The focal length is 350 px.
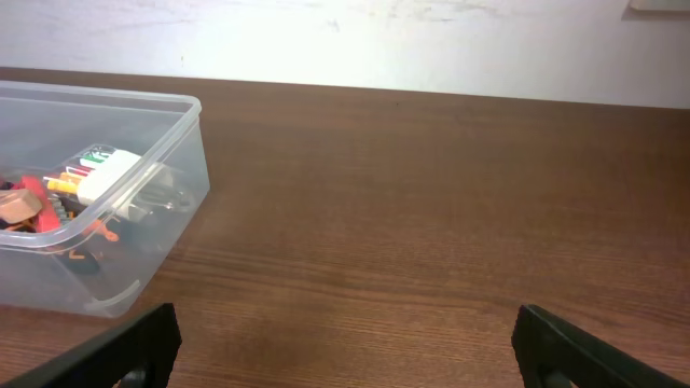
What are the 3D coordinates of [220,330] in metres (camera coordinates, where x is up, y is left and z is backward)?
(-0.101, 0.089, -0.255)

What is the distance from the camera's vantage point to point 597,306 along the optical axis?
0.275 metres

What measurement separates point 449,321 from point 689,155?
444mm

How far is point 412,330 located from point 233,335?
0.131 meters

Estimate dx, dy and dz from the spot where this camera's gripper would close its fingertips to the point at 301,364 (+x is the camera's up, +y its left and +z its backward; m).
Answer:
(-0.082, 0.027, -0.142)

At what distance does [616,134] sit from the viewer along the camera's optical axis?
0.497 meters

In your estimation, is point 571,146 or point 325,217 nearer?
point 325,217

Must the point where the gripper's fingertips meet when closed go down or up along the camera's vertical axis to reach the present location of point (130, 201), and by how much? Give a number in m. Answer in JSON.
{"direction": "up", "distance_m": 0.029}

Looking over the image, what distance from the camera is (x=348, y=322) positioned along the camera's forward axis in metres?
0.261

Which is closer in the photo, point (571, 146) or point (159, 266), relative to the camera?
point (159, 266)

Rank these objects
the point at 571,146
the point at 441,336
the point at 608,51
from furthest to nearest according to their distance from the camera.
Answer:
the point at 608,51 > the point at 571,146 > the point at 441,336

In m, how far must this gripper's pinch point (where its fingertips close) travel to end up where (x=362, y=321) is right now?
0.179

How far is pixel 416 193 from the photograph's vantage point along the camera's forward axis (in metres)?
0.383

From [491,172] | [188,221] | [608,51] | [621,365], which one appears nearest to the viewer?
[621,365]

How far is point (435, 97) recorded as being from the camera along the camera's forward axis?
58.2 centimetres

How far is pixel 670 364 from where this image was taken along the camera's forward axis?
241mm

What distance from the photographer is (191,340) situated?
9.79 inches

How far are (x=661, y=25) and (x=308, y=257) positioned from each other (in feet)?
1.975

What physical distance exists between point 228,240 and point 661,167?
0.522 meters

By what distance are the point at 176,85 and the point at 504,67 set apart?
550 mm

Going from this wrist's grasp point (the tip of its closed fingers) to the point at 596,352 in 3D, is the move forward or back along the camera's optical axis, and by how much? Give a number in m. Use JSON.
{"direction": "back", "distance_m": 0.029}

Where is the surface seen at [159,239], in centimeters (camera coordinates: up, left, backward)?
(-3.9, 15.1, -28.8)

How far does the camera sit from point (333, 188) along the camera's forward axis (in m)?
0.387

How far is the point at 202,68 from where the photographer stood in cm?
62.0

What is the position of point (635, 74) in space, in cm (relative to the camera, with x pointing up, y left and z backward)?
(18.5, -46.0, -54.3)

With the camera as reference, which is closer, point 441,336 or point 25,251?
point 25,251

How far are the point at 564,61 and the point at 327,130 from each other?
1.288ft
